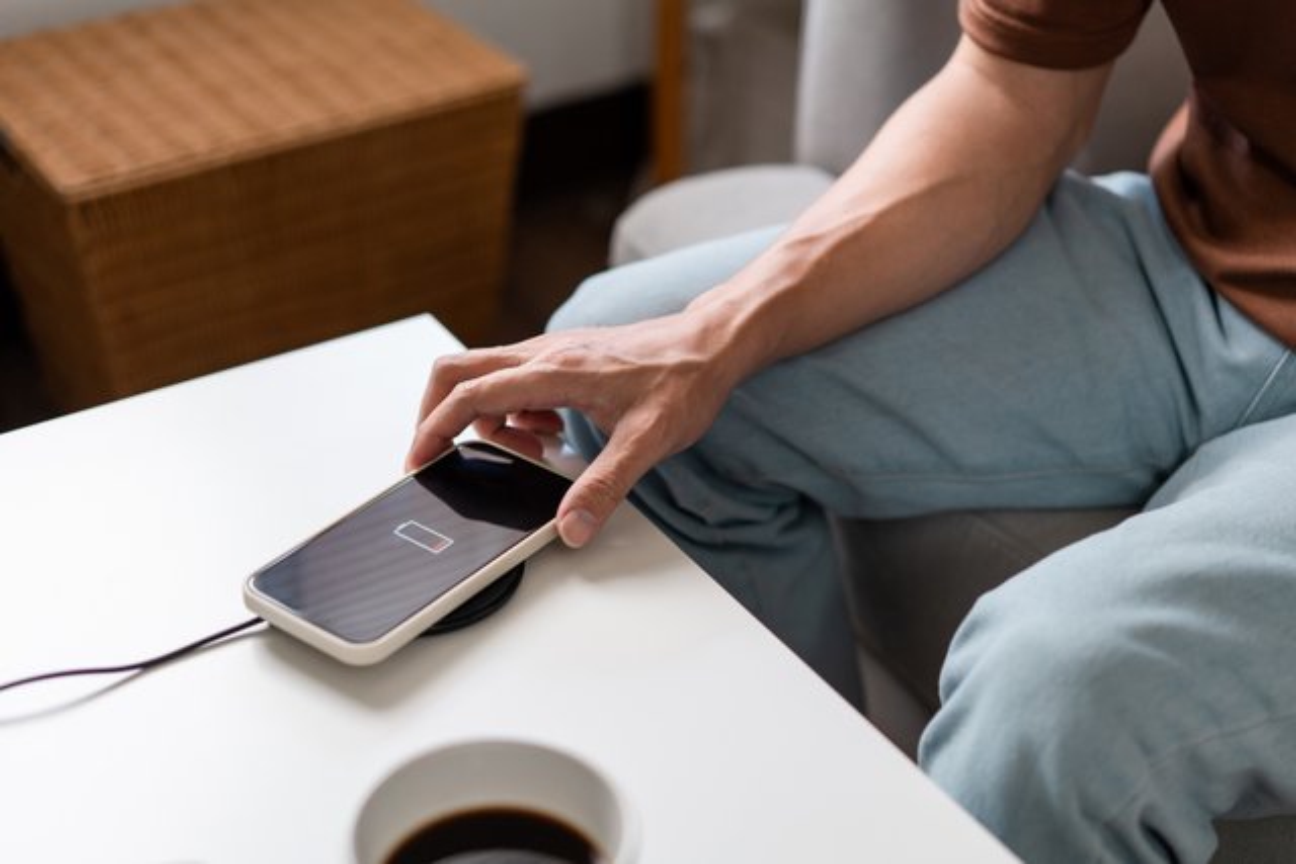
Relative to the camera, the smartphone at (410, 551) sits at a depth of 924 mm.
